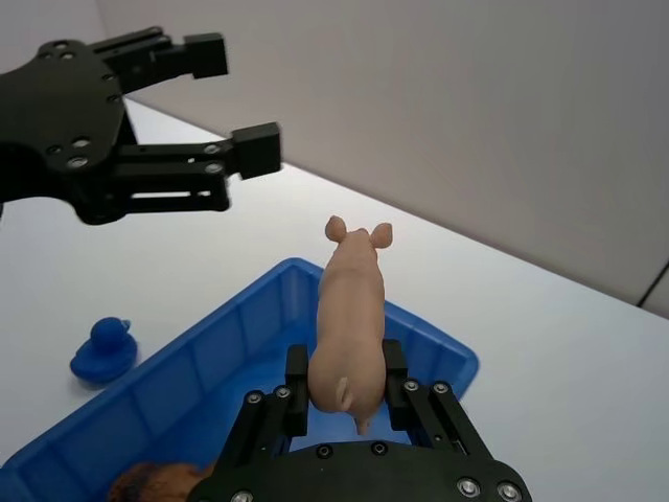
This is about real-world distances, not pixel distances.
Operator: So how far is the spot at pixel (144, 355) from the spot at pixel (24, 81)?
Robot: 10.8 in
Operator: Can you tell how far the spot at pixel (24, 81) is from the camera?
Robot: 5.9 in
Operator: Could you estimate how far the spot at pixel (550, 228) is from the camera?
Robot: 17.9 in
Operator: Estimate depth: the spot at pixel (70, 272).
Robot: 17.3 in
